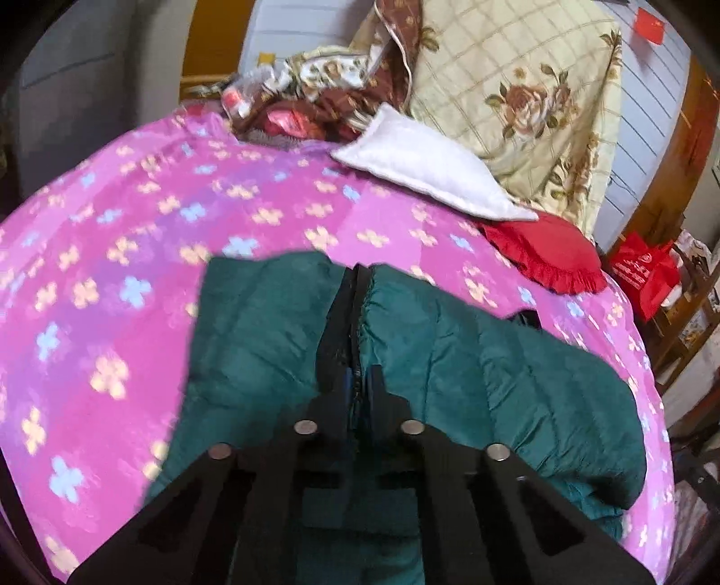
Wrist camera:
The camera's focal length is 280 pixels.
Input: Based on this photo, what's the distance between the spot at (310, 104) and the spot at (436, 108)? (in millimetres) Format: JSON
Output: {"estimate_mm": 390}
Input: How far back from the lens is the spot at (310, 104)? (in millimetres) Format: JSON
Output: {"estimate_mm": 611}
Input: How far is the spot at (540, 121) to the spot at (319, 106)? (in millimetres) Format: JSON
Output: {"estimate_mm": 660}
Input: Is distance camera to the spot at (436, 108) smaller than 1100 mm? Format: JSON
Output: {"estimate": true}
